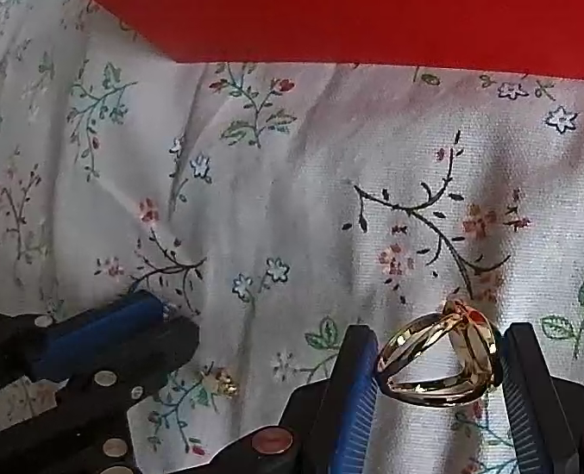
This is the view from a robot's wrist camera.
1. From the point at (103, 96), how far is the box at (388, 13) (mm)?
About 138 mm, straight-line.
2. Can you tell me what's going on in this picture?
Black and blue gripper fingers are holding a shiny gold-coloured ring-like object with open, crossing bands. Beneath it is a pale, wrinkled fabric printed with small flowers and sprigs. Part of a red object shows along the top, and another black and blue mechanical part comes in from the left.
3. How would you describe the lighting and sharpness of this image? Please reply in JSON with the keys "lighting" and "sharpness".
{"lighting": "soft and fairly dim, with gentle shadows in the fabric folds", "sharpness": "main objects are clear, but fine detail is a little soft and grainy"}
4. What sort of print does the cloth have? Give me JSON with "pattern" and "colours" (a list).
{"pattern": "scattered small flowers and leafy sprigs", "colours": ["red", "pink", "green", "blue", "black"]}
